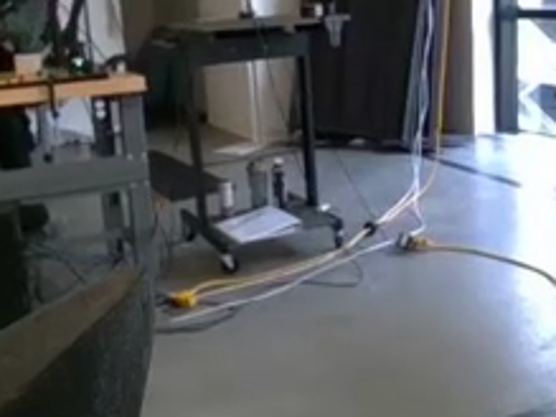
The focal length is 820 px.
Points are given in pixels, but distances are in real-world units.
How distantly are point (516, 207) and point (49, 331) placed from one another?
3.539 meters

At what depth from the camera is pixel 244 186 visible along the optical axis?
11.994 ft

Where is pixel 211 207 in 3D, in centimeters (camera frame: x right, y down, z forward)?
(-27.0, -0.9, 346.5)

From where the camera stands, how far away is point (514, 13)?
171.68 inches

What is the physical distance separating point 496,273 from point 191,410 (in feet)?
3.961

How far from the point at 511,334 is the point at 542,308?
0.209m

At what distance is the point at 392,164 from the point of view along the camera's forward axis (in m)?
4.257

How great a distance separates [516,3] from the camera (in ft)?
14.415

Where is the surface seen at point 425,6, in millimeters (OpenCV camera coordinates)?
(757, -1034, 4127)

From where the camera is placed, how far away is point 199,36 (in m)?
2.785

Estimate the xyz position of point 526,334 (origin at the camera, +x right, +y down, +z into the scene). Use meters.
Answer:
(0.723, 0.362, 2.365)

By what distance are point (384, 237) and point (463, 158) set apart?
3.968 feet

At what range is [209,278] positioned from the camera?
9.734 ft

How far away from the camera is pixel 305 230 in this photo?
324.2cm

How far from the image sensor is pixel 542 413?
198.4cm

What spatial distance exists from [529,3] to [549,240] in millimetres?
1818

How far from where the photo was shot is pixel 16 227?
2.442 meters
